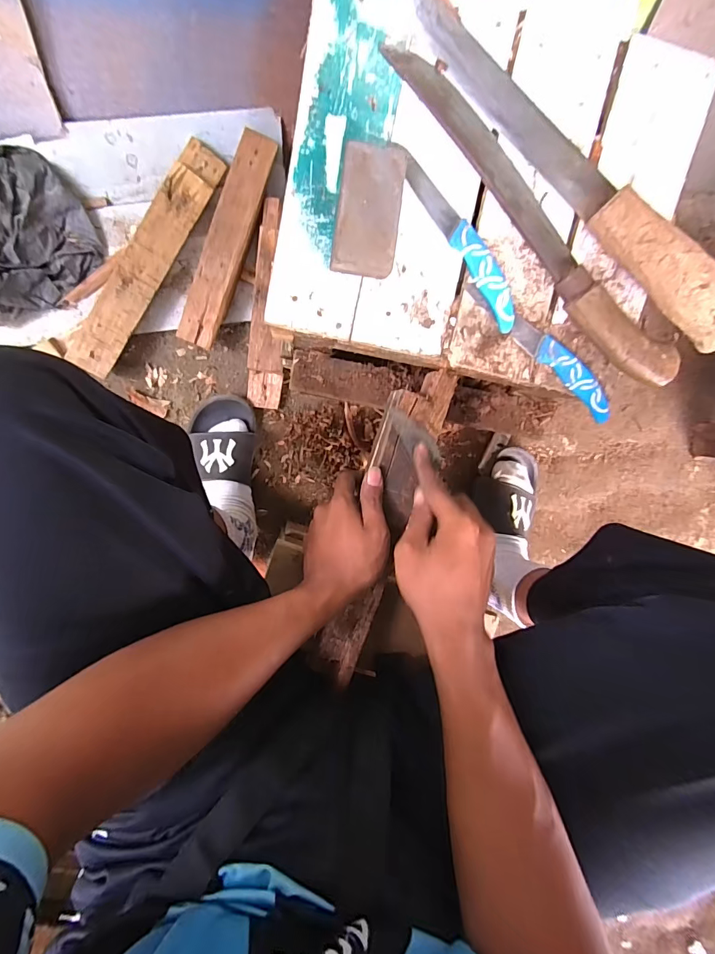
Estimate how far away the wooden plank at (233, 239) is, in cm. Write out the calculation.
Endpoints: (263, 134), (193, 345)
True span ≈ 32.3 cm
Span in the image = sqrt((263 - 193)^2 + (345 - 134)^2) = 222 px
Focal length ≈ 410 px
Distance from the camera = focal length * true span / span in the image = 410 * 32.3 / 222 = 59.7 cm
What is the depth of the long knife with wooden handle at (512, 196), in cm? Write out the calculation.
Endpoints: (382, 49), (666, 384)
True span ≈ 36.3 cm
Span in the image = sqrt((666 - 382)^2 + (384 - 49)^2) = 439 px
Distance from the camera = focal length * true span / span in the image = 410 * 36.3 / 439 = 33.9 cm
